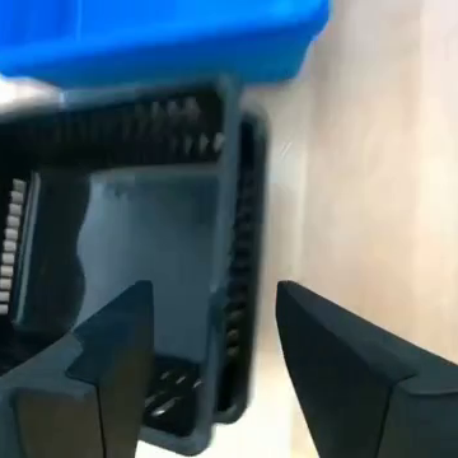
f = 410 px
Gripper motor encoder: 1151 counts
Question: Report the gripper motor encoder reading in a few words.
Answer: 1151 counts

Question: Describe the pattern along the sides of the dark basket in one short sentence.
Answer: Its sides have rows of small slotted openings.

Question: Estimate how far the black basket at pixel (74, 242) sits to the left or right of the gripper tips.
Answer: Left by 6.9 cm

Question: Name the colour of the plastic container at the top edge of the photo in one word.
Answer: Blue

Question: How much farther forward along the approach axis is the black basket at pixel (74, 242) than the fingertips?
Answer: About 11.6 cm

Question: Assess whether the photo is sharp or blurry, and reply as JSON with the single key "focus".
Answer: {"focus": "blurry"}

